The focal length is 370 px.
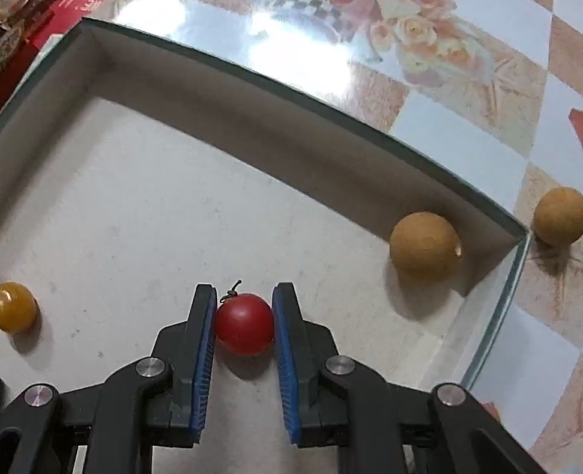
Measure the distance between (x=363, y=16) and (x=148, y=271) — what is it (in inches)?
6.41

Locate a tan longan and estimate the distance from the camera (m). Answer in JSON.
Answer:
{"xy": [424, 253], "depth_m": 0.116}

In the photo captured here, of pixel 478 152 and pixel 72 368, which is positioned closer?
pixel 72 368

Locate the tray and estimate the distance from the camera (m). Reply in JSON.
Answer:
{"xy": [221, 194], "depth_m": 0.145}

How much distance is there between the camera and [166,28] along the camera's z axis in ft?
0.56

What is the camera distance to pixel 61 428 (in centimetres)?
5.9

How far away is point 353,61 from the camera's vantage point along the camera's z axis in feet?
0.53

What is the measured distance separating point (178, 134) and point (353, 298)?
0.10 m

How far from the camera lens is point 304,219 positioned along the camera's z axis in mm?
142

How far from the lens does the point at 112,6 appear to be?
0.18 meters

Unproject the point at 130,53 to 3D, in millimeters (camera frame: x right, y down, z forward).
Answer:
(-73, -84, 143)

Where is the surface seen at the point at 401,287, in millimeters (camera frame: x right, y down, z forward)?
(42, 19, 135)

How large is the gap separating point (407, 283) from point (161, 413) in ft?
0.33

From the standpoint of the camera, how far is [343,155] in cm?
13.2

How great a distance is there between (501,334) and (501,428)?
3.24 inches

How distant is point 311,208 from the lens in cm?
14.3

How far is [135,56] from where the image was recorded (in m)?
0.14

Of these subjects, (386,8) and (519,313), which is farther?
(386,8)

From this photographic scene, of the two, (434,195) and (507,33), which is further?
(507,33)
